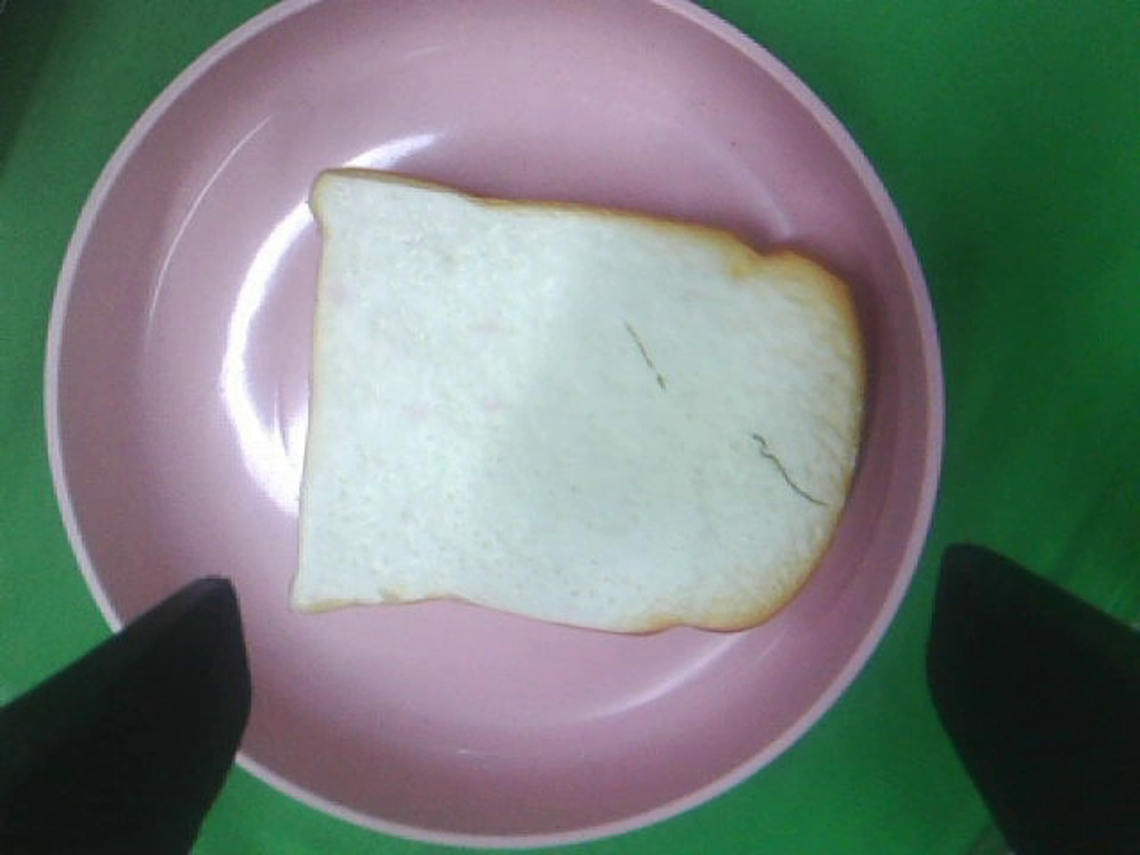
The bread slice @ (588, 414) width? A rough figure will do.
13 centimetres.
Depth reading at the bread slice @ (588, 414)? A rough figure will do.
21 centimetres.
